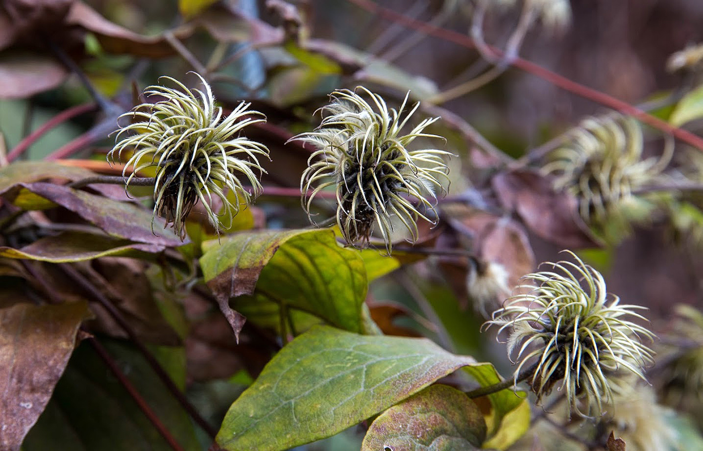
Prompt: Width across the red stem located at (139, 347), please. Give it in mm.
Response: roughly 2 mm

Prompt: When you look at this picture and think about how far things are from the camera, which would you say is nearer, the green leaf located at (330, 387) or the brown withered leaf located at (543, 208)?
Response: The nearer one is the green leaf.

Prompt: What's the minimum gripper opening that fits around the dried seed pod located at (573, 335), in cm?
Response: About 3.4 cm.

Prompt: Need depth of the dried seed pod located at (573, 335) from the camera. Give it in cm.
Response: Roughly 21.0 cm.

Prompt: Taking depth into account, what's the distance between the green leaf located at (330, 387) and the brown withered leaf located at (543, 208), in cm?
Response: My estimate is 16.0 cm.

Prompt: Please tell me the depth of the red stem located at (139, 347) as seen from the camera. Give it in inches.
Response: Somewhere near 10.2 in.

